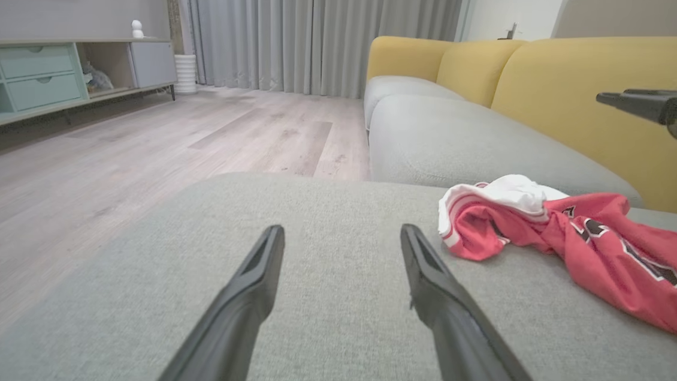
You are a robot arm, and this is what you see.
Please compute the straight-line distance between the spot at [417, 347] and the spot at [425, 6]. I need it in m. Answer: Estimated: 3.725 meters.
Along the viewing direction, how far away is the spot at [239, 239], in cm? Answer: Somewhere near 28.6 centimeters.
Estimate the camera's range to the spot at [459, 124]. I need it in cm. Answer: Approximately 90.6 centimeters.
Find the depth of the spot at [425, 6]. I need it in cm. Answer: Depth: 317.8 centimeters.
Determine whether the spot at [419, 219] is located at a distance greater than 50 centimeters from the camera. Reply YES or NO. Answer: NO
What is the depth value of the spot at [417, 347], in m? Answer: Close to 0.186 meters.
